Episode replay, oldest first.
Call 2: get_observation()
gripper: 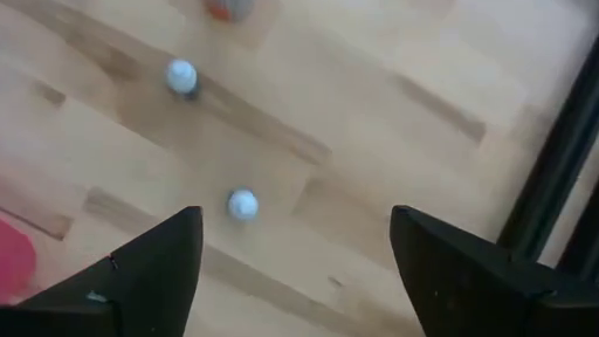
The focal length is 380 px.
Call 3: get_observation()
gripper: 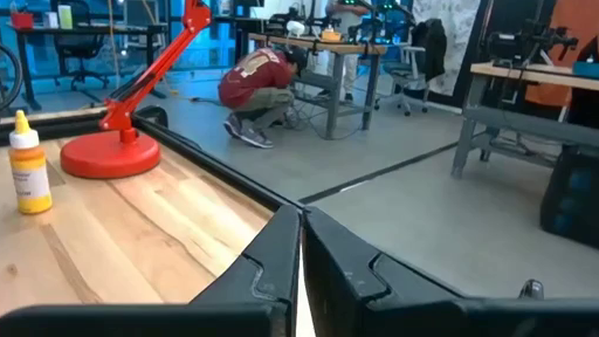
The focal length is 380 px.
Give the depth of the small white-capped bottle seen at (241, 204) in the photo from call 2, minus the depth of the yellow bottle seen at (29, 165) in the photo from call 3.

-16.6 centimetres.

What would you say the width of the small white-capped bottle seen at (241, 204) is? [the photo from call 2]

2.3 centimetres.

